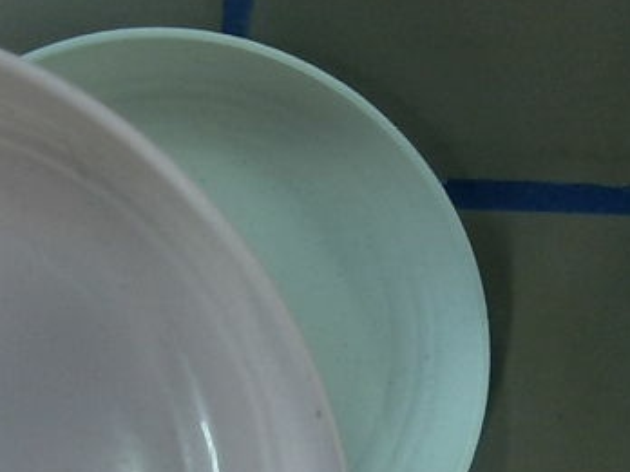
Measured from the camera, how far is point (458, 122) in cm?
26.6

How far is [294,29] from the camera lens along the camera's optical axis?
0.862 feet

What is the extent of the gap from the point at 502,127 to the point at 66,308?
15.3 cm

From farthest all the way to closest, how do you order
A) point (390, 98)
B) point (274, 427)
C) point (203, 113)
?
point (390, 98) → point (203, 113) → point (274, 427)

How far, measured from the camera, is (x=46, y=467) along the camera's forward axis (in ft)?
0.575

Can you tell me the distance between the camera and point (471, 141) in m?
0.267

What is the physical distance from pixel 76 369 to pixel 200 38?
0.105 m

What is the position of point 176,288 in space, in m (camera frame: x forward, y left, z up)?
(0.173, 0.029, -0.011)

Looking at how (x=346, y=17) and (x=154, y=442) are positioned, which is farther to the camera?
(x=346, y=17)

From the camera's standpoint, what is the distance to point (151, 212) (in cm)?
17.1

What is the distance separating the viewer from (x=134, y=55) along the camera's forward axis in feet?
0.771

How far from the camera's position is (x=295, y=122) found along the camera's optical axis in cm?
24.6

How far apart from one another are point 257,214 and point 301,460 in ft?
0.341

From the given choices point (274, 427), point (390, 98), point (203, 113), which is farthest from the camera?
point (390, 98)

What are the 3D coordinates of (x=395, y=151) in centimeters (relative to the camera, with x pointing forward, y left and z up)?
(24.6, -2.3, 2.5)

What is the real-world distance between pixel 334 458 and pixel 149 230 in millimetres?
59

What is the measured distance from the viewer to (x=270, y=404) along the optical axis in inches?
6.77

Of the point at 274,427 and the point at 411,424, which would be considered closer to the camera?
the point at 274,427

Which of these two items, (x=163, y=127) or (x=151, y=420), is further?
(x=163, y=127)

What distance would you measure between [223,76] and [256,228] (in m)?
0.047

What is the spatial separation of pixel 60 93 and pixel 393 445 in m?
0.153

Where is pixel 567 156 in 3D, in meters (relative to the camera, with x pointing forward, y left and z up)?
(0.267, -0.079, 0.025)

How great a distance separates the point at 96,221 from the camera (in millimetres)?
171
